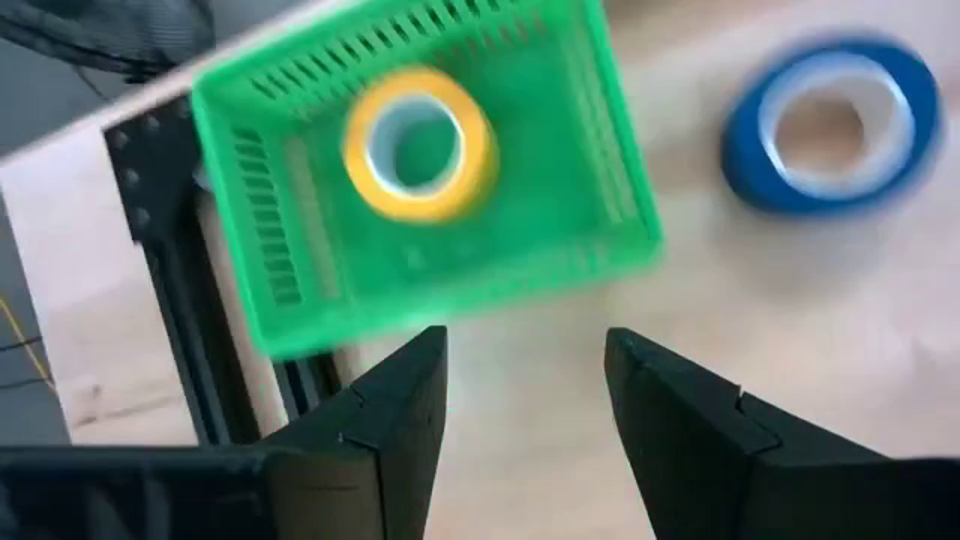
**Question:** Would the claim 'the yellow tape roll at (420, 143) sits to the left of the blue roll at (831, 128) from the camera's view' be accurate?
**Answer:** Yes.

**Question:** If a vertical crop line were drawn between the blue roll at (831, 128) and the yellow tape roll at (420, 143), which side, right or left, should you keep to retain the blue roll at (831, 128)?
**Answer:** Right.

